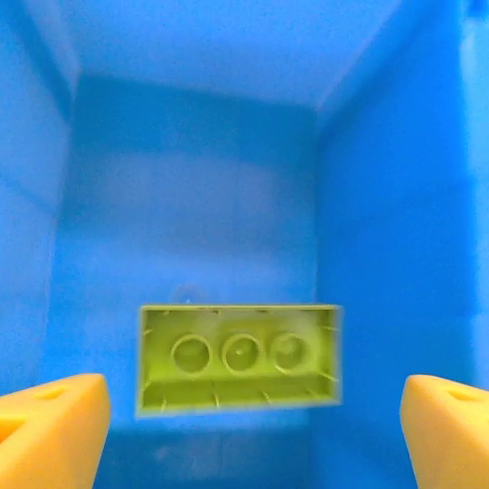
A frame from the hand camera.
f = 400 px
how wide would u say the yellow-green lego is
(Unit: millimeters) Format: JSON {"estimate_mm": 43}
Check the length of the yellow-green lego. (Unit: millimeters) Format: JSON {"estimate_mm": 85}
